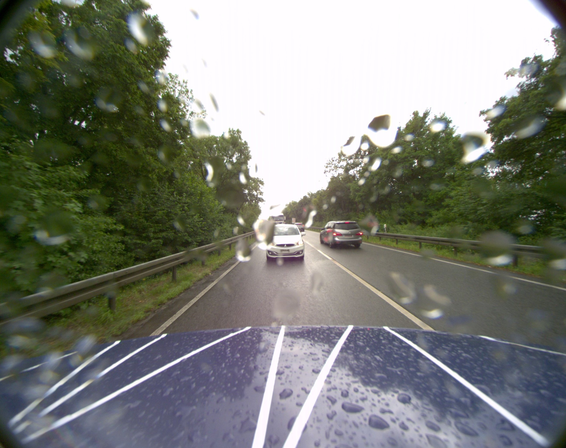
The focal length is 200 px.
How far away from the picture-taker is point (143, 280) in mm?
4057

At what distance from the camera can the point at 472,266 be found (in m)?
6.82

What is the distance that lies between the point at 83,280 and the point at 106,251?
864 millimetres

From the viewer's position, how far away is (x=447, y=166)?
15.1 metres

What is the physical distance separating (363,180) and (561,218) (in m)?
15.3

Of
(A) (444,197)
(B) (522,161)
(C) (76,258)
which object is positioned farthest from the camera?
(A) (444,197)

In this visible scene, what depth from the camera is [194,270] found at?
7.55 meters

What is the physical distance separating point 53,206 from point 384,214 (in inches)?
880

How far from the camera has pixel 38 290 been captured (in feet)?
10.2

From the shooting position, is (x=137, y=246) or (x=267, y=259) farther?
(x=267, y=259)

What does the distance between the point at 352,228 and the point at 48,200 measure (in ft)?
32.1

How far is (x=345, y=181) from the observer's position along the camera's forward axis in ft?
109

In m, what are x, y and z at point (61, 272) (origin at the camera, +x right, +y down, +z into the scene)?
(-4.27, 0.89, 3.82)

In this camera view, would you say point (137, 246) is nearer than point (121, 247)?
Yes

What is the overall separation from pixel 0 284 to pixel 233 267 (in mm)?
5456

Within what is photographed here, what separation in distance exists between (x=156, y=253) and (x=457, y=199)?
14660 millimetres

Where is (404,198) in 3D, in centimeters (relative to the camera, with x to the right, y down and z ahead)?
(1065, -242, 1751)

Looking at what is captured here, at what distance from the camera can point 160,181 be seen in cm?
1105

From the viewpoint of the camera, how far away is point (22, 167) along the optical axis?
11.0ft

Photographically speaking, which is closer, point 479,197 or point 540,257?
point 540,257

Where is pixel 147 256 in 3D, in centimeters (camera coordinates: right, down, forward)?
(-505, 111, 736)

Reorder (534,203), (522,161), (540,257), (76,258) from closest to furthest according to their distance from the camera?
(76,258) < (540,257) < (534,203) < (522,161)

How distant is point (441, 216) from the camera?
42.3ft
